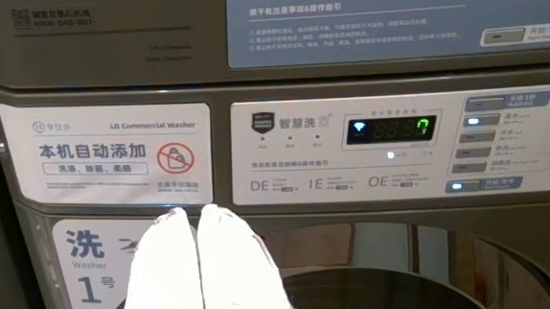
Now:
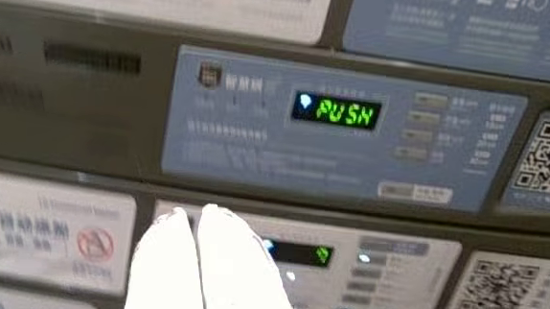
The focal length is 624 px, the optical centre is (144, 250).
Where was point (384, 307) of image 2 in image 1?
[503, 171]
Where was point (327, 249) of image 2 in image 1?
[428, 119]
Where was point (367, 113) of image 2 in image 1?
out of view
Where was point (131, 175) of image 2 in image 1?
[199, 80]
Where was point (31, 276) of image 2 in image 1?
[117, 203]
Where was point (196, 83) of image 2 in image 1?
out of view
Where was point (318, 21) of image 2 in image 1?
out of view
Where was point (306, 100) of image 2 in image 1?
out of view
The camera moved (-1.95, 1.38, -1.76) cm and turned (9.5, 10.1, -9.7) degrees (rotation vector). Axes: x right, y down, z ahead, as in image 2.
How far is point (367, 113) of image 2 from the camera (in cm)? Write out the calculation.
Match in image 1: out of view, so can't triangulate
Depth by eye ≈ 48.9 cm
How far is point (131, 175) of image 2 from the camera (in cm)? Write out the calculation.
Match in image 1: (199, 80)
Lens distortion: small
Corrected for the turn = (199, 80) rotated by (-9.5, -10.1, 9.7) degrees = (107, 189)
Disparity in x = 107 - 131 = -24 px
Pixels from centre = 107 - 144 = -37 px
Depth = (focal length × move right - pixels from centre × move ahead) / disparity = (624 × (-1.95) - (-37) × (-1.76)) / (-24) = (-1216.8 - 65.12) / (-24) = -1281.92 / (-24) = 53.4 cm
